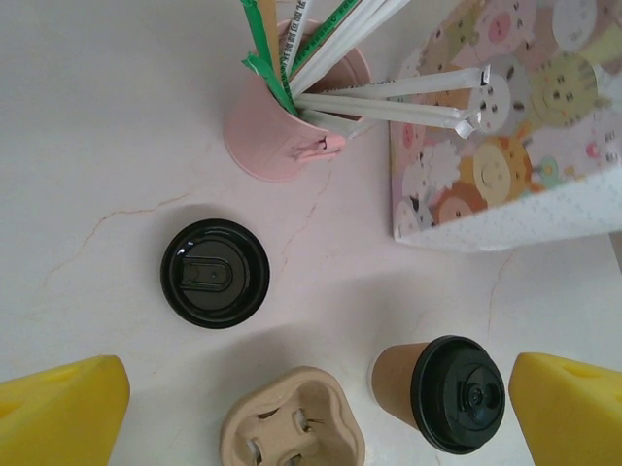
Operator: I'd like the distance from the camera to the tray at (291, 433). Report lengths in metres. Just the number.
Robot: 0.324
Operator: Check if the surface at (283, 313) is closer to camera than the coffee at (453, 393).
Robot: no
Operator: Give the depth of the loose lid at (216, 273) relative to the camera. Report lengths in metres. Just the number.
Robot: 0.324
